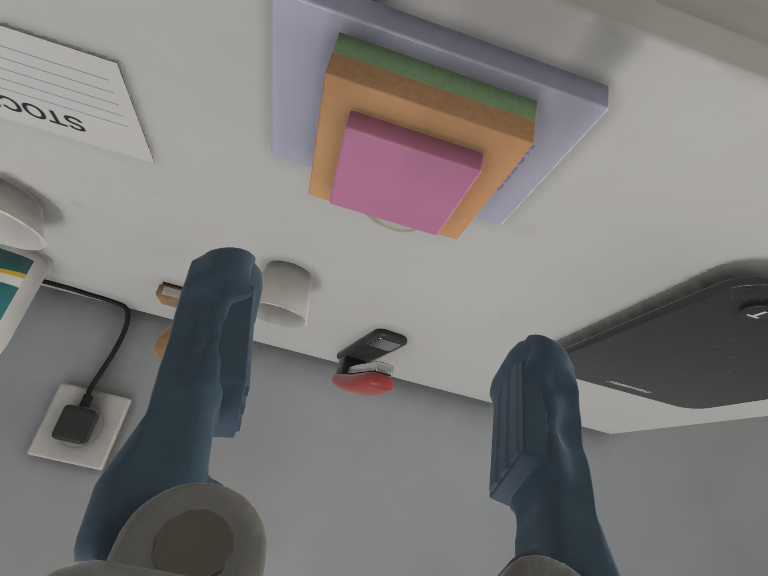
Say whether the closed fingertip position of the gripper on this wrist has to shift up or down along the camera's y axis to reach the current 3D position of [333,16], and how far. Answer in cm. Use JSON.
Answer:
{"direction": "up", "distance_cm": 10.2}

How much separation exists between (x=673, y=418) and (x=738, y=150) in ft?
1.536

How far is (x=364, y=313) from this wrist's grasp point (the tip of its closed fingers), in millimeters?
330

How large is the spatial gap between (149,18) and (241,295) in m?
0.157

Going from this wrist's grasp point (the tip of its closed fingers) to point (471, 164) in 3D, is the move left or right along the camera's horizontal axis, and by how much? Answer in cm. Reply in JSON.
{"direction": "right", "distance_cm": 3.2}

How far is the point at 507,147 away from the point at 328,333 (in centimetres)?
39.3

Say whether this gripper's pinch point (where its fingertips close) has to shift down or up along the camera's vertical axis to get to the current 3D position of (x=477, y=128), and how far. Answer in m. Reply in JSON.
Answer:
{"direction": "up", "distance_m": 0.066}

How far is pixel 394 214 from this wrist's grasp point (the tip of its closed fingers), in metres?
0.097

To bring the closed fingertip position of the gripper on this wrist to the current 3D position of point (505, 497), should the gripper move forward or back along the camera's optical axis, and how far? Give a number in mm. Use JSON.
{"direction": "back", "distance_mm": 26}

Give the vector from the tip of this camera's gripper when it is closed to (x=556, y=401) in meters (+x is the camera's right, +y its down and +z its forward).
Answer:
(0.039, 0.015, -0.017)

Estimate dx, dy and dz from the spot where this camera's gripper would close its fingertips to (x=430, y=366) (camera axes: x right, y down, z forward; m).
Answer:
(0.056, 0.085, 0.449)

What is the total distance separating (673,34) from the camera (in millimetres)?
160

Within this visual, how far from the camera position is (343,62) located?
0.160 metres

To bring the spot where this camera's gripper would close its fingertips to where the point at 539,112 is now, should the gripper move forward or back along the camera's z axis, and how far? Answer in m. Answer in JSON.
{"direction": "forward", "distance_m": 0.056}

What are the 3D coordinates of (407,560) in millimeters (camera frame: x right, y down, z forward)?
(30, 343, 594)

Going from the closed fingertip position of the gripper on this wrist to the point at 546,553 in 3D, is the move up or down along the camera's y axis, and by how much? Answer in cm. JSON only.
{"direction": "down", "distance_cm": 3.2}

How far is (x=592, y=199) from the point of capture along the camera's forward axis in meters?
0.236

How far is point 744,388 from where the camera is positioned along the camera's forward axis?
37.5 cm

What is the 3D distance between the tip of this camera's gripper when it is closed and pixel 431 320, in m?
0.313

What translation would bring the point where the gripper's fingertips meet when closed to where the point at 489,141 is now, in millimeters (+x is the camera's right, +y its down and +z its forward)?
(38, -63, 47)
